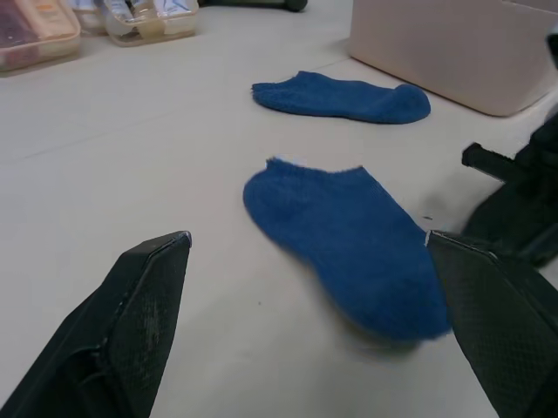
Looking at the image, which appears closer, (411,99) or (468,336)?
(468,336)

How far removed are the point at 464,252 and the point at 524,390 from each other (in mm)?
29

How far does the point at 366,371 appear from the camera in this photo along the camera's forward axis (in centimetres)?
14.3

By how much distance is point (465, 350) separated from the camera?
3.21 inches

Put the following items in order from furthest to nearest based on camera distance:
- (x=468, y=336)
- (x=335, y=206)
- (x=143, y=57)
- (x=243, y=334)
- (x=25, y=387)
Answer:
(x=143, y=57), (x=335, y=206), (x=243, y=334), (x=468, y=336), (x=25, y=387)

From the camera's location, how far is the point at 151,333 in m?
0.07

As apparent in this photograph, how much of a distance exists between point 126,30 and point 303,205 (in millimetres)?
371

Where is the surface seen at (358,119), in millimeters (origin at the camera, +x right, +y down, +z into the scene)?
(76, -83, 327)

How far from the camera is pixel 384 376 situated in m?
0.14

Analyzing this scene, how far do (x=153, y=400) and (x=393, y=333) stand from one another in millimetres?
109

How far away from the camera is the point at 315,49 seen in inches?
18.72

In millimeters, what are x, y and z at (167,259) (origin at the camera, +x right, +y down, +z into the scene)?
(-26, 12, 81)

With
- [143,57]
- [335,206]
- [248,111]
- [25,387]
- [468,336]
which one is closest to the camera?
[25,387]

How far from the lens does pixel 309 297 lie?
0.573 feet

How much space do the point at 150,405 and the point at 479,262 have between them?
0.246 ft

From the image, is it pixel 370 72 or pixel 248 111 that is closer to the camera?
pixel 248 111

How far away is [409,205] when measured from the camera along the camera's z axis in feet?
0.77

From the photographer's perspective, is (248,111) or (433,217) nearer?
(433,217)

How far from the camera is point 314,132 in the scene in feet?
0.99

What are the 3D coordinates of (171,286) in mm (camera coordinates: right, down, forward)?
(-26, 19, 84)

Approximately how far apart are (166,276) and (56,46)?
42.0cm

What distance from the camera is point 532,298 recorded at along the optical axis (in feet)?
0.20

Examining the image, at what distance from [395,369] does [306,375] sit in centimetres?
3.7
